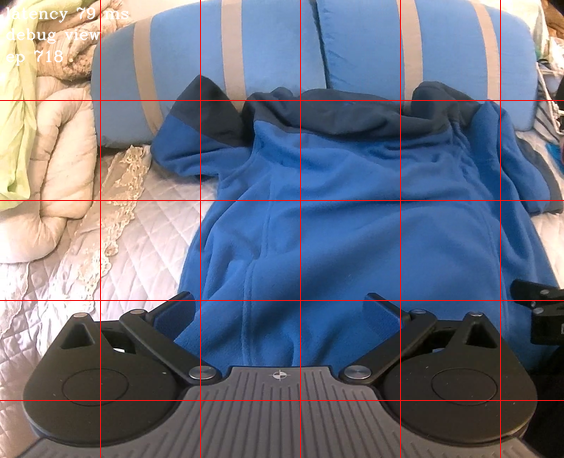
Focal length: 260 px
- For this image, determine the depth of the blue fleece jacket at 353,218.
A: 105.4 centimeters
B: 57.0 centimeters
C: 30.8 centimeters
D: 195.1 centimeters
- C
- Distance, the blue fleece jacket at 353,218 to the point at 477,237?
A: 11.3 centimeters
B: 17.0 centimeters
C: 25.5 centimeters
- B
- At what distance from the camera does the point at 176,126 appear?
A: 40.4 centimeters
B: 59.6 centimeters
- A
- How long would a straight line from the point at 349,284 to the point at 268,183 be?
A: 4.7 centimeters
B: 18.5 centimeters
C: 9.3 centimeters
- B
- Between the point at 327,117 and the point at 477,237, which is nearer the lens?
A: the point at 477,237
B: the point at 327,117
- A
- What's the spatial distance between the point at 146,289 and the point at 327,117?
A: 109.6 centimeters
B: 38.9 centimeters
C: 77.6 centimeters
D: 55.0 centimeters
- B
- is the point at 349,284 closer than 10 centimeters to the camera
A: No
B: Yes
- A
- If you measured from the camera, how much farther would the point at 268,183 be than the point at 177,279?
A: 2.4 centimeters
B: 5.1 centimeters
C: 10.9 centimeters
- B
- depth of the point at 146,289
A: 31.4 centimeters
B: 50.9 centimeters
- A
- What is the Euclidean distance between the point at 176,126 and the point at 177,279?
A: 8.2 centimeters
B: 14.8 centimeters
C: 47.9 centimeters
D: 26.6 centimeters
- D
